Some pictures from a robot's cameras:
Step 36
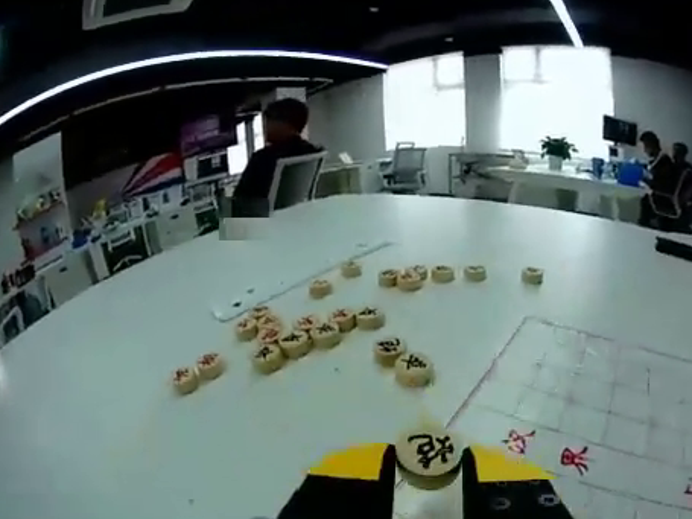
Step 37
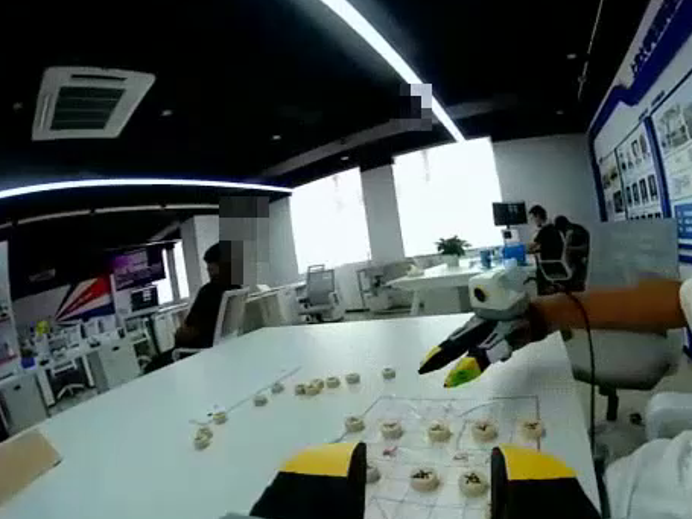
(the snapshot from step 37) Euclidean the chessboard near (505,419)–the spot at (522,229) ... 15.0 feet
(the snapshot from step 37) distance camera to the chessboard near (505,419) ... 1.1 feet
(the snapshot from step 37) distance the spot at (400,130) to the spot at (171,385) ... 14.3 feet
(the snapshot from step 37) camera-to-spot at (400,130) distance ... 14.2 feet
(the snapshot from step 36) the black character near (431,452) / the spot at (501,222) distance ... 1.9 feet
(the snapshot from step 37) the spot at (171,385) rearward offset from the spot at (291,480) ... 2.2 feet
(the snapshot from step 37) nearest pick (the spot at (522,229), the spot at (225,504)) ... The spot at (225,504)
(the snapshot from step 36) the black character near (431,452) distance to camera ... 0.3 feet
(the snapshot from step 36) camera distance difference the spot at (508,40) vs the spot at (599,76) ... 2.4 feet
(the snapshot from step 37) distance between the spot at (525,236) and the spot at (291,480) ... 15.9 feet
